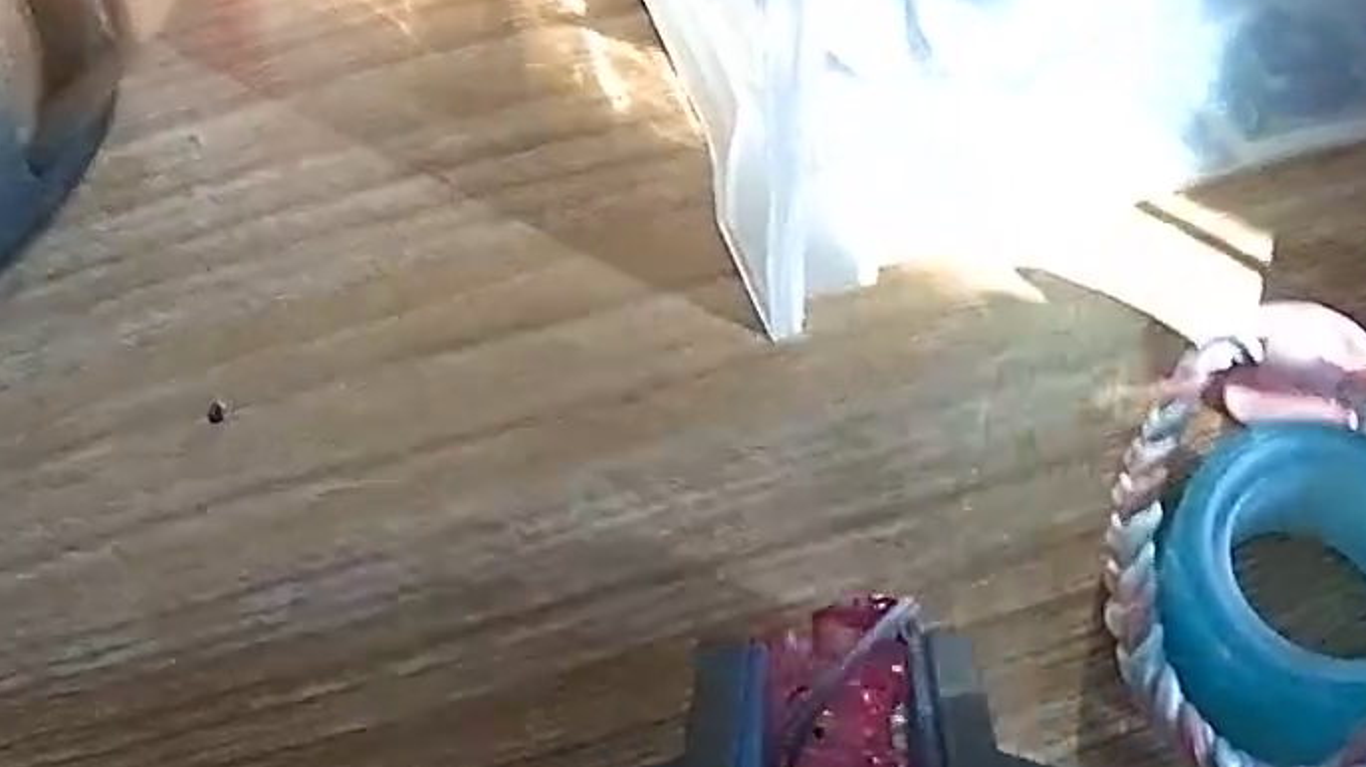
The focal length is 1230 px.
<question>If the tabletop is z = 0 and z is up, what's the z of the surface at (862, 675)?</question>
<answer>Approximately 1.6cm.</answer>
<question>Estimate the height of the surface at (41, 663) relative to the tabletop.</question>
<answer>Approximately 0.0cm.</answer>
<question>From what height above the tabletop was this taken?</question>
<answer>Approximately 12.9cm.</answer>
